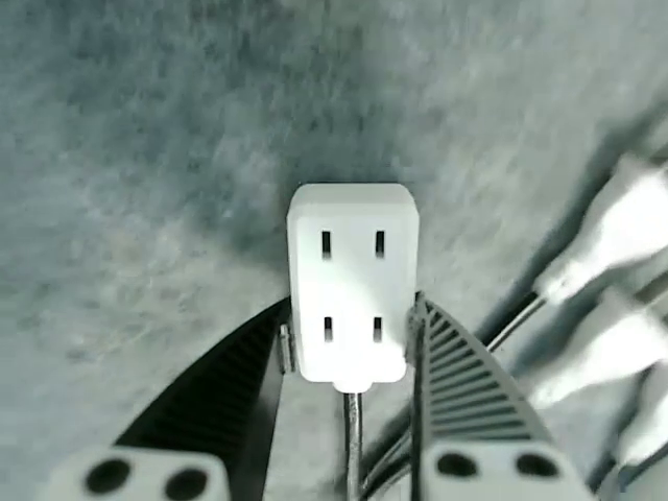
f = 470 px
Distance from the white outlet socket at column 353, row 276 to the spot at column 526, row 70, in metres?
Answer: 0.076 metres
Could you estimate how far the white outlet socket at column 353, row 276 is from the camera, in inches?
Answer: 4.9 inches
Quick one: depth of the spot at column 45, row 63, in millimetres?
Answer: 134 millimetres
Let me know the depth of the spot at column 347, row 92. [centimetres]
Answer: 13.5 centimetres
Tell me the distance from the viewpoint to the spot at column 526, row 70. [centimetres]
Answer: 13.3 centimetres
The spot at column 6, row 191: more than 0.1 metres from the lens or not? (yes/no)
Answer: yes
